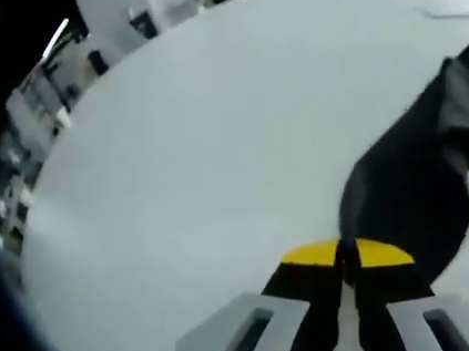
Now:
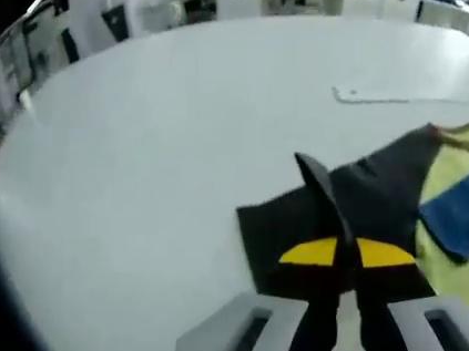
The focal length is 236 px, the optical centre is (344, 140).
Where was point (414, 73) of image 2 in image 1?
out of view
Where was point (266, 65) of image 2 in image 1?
[338, 2]
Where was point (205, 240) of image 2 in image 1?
[340, 151]
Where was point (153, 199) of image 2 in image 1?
[248, 128]
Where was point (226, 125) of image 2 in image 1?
[322, 46]
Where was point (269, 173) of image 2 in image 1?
[394, 73]
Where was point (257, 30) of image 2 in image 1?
out of view
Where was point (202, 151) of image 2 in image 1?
[302, 70]
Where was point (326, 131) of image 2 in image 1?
[432, 37]
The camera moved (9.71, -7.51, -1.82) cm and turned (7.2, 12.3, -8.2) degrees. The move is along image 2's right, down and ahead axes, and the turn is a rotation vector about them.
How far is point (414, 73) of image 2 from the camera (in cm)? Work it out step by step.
Match in image 1: out of view, so can't triangulate
Estimated depth ~ 51.9 cm
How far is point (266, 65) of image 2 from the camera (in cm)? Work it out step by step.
Match in image 1: (338, 2)
Lens distortion: too large to triangulate
Estimated depth ~ 47.1 cm
